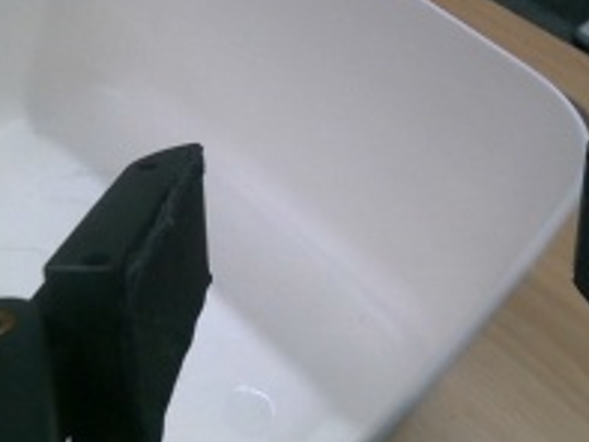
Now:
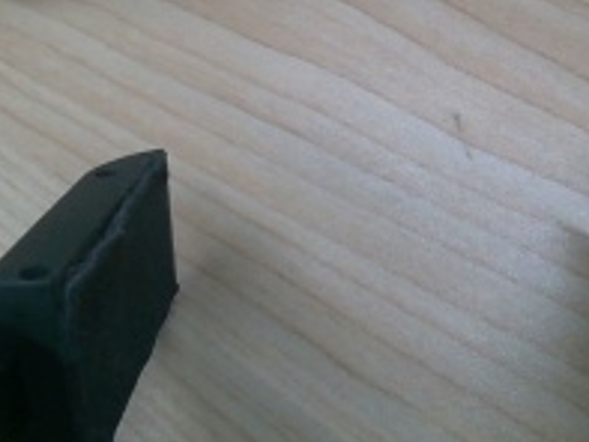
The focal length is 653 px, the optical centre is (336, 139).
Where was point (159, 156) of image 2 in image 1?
on the gripper
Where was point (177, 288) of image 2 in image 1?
on the gripper
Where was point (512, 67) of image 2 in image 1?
out of view
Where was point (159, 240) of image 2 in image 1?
on the gripper
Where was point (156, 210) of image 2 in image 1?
on the gripper
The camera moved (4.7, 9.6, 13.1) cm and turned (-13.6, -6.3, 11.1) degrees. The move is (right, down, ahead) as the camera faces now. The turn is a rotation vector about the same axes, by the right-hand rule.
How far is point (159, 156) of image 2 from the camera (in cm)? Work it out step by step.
Same point in image 1: it moves with the camera, so can't triangulate
Depth by eye ≈ 8.8 cm
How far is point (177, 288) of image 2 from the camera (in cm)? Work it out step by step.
Same point in image 1: it moves with the camera, so can't triangulate
Depth by eye ≈ 10.8 cm
